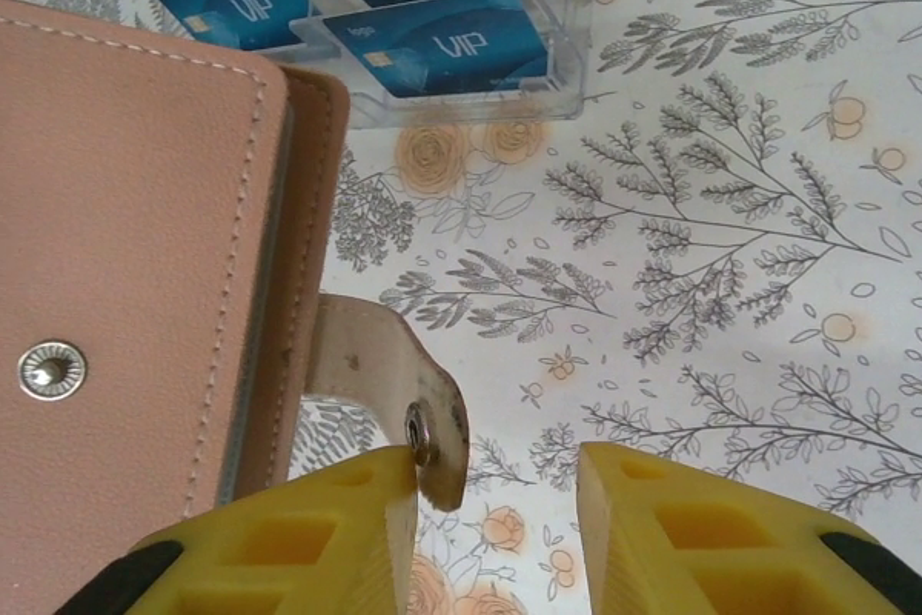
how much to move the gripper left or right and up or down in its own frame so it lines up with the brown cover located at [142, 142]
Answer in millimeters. left 49 / up 50
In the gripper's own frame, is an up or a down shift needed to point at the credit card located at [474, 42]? up
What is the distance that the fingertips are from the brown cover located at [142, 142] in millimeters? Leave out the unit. 71
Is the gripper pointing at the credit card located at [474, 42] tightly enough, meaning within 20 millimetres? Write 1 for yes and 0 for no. 0
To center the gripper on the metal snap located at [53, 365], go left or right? left
